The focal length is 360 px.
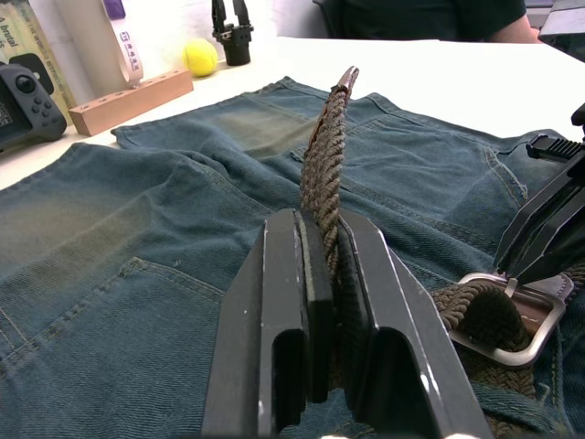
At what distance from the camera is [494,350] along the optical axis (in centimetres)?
14.5

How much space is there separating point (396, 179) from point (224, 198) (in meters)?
0.154

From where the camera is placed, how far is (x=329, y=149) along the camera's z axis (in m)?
0.088

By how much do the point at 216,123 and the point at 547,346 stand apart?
0.422 meters

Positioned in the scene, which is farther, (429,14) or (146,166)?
(429,14)

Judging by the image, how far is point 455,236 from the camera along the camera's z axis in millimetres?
241

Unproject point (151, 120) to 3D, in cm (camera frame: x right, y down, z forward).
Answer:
(-20.5, -14.3, 52.3)

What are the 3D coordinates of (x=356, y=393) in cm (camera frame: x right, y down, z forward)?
(1.2, 3.2, 6.4)

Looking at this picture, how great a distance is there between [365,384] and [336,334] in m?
0.011

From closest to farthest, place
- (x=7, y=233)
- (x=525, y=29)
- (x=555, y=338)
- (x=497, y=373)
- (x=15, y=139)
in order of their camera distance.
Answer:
(x=497, y=373) → (x=555, y=338) → (x=7, y=233) → (x=15, y=139) → (x=525, y=29)

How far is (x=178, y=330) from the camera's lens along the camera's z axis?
0.693 ft

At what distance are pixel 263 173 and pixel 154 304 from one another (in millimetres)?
151

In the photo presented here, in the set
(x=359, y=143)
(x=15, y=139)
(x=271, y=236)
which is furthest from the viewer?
(x=15, y=139)

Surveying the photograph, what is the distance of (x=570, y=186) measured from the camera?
7.12 inches

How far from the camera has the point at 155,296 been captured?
0.771ft

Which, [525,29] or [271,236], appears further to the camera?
[525,29]

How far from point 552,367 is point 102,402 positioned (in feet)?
0.713

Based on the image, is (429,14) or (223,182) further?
(429,14)

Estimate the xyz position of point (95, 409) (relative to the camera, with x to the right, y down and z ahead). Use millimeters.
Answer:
(-98, 96, 176)

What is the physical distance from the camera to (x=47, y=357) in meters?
0.204

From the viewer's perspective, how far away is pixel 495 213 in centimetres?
24.8

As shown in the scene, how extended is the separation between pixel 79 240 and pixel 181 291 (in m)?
0.117

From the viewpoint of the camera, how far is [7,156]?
463 mm
